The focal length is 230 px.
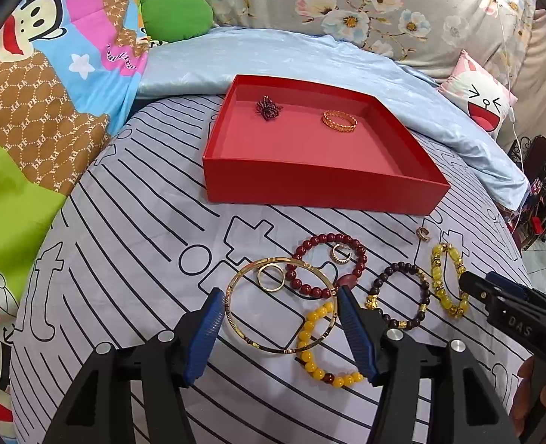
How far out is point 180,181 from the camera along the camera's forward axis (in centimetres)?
21.2

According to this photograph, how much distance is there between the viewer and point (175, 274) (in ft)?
0.507

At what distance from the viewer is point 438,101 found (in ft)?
1.933

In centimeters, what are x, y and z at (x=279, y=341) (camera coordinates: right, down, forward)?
(0.4, 7.8, 13.5)

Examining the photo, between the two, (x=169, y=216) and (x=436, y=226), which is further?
(x=436, y=226)

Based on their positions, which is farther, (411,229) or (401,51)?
(401,51)

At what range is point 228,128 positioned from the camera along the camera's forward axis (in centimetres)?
27.8

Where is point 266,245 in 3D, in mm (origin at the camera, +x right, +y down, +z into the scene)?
(-5, 18, 179)

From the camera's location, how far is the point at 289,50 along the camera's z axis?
0.548 meters

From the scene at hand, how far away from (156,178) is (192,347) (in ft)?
0.633

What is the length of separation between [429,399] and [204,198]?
0.260 m

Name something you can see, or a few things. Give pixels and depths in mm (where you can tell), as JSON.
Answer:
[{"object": "big gold bangle", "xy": [240, 323]}, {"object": "dark red charm", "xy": [268, 107], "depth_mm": 308}, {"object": "green cushion", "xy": [177, 14]}, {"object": "dark bead bracelet", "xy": [423, 297]}, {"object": "amber bead bracelet", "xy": [310, 357]}, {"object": "red tray", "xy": [315, 196], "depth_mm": 196}]

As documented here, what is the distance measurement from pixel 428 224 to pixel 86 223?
0.357 metres

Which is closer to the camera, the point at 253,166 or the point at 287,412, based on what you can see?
the point at 287,412

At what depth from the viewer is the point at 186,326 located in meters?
0.076

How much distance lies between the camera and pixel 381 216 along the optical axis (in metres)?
0.214

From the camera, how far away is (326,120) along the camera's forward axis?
0.320 metres

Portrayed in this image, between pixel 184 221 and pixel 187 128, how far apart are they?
0.160 m
